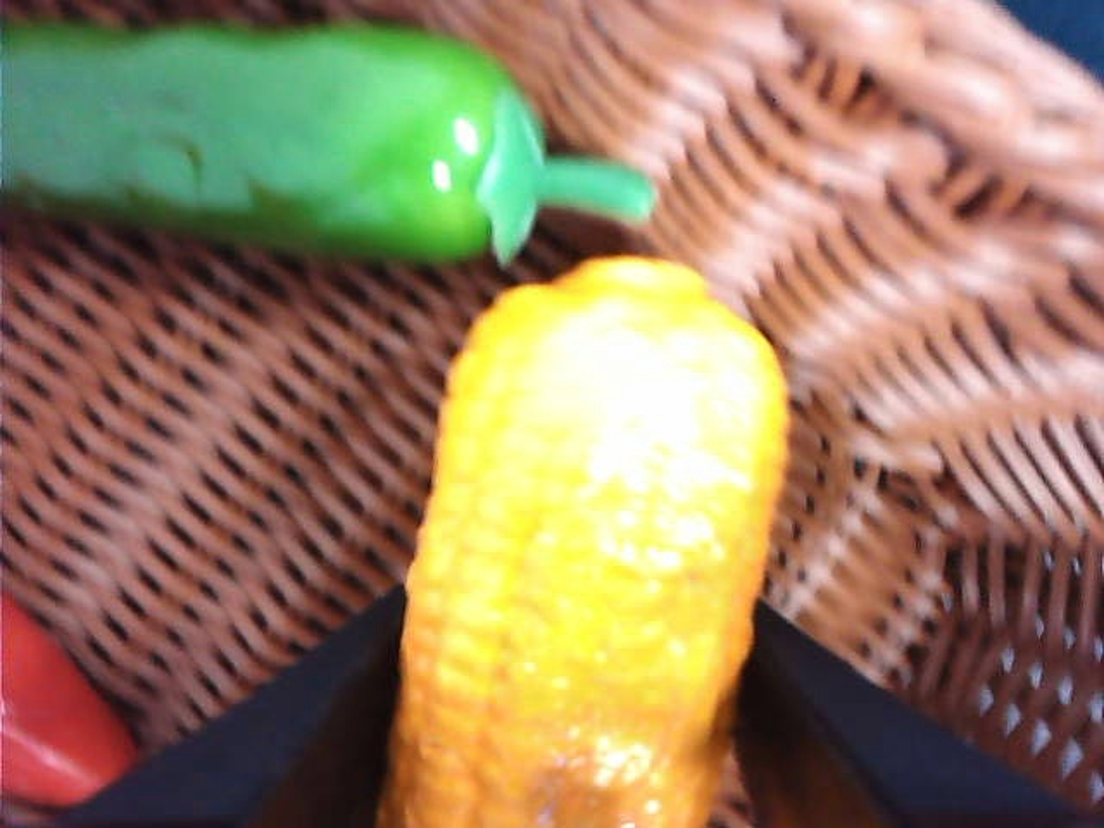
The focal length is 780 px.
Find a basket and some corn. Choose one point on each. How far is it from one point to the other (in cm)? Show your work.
Basket: at (896, 259), depth ≈ 10.2 cm
Corn: at (594, 554), depth ≈ 8.4 cm
Gap across the image ≈ 5.3 cm
Depth gap = 10.2 − 8.4 = 1.8 cm
Straight-line distance = √(gap across the image² + depth gap²) = √(5.3² + 1.8²) = 5.6 cm
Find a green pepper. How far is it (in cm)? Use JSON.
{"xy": [259, 138], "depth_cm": 10.4}
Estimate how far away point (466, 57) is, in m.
0.102
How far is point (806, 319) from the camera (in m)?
0.119
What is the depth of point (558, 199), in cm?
10.8
